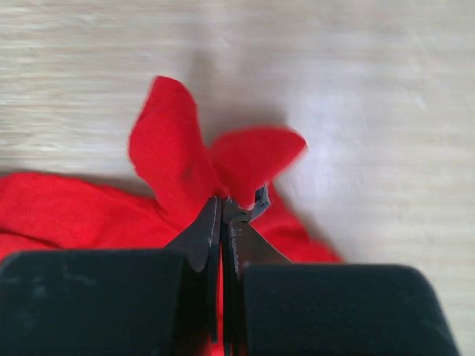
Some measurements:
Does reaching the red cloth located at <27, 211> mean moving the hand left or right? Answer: left
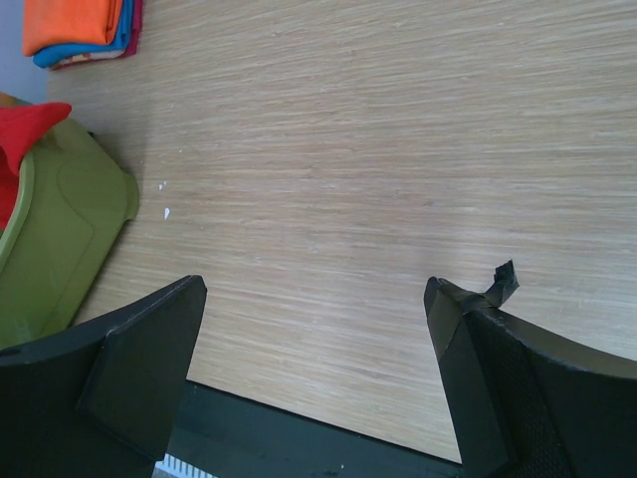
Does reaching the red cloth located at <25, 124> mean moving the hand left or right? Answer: left
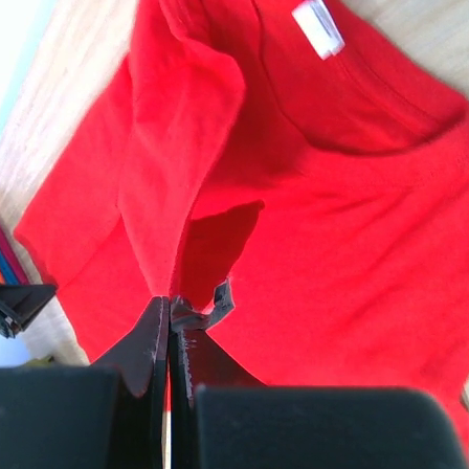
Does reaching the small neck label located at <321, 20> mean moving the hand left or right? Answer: right
